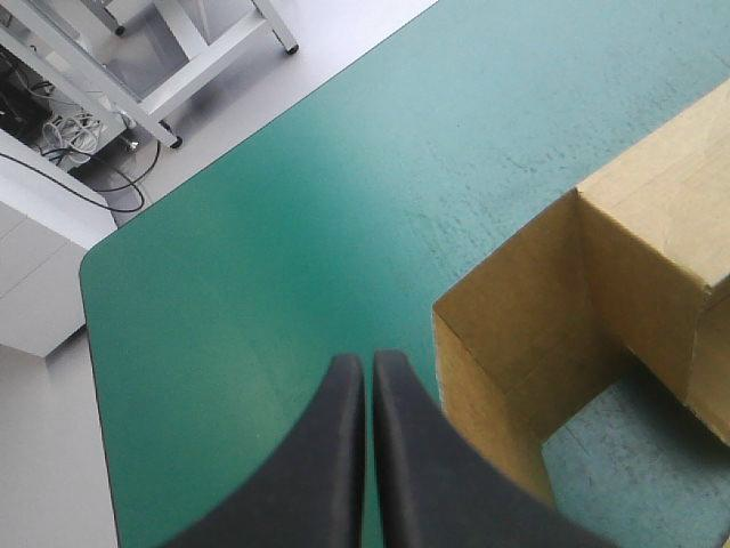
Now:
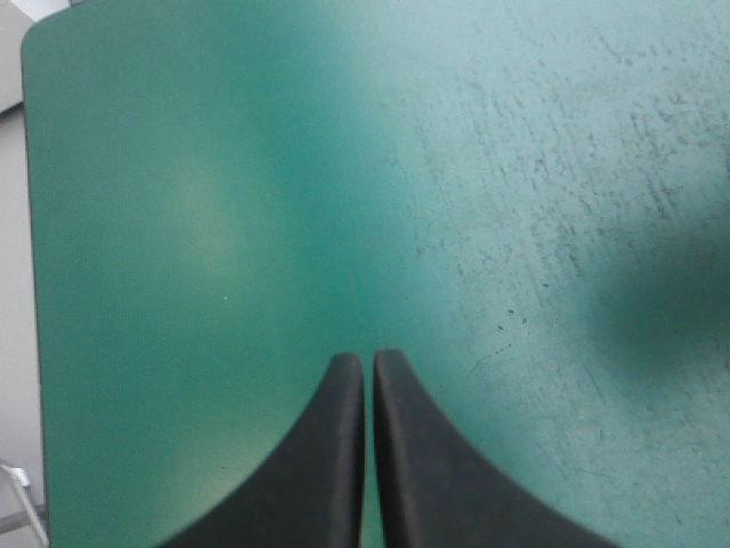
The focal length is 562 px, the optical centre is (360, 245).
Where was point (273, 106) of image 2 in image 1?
[273, 269]
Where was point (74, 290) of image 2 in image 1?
[138, 458]
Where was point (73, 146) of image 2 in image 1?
[126, 339]
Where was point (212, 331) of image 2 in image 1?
[252, 466]
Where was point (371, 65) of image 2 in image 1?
[341, 219]
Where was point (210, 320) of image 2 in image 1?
[249, 457]
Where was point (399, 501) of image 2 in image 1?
on the gripper
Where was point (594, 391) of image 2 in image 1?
[573, 441]
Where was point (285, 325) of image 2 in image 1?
hidden
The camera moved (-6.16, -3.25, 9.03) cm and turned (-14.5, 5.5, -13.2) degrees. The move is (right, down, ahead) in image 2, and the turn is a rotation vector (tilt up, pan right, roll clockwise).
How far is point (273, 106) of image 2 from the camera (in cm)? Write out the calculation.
Match in image 1: (273, 269)
Lens distortion: small
Without the rotation = (273, 269) rotated by (14.5, -5.5, 13.2) degrees = (227, 97)
Shift in x = 227 − 273 = -46 px
Pixels from centre = 227 − 360 = -133 px
Depth = (focal length × move right − pixels from centre × move ahead) / shift = (562 × (-6.16) − (-133) × 9.03) / (-46) = (-3461.92 − (-1200.99)) / (-46) = -2260.93 / (-46) = 49.2 cm
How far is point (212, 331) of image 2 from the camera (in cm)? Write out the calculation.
Match in image 1: (252, 466)
Lens distortion: small
Without the rotation = (252, 466) rotated by (14.5, -5.5, 13.2) degrees = (172, 283)
Shift in y = 283 − 331 = -48 px
Pixels from centre = 283 − 245 = 38 px
Depth = (focal length × move down − pixels from centre × move ahead) / shift = (562 × (-3.25) − 38 × 9.03) / (-48) = (-1826.5 − 343.14) / (-48) = -2169.64 / (-48) = 45.2 cm
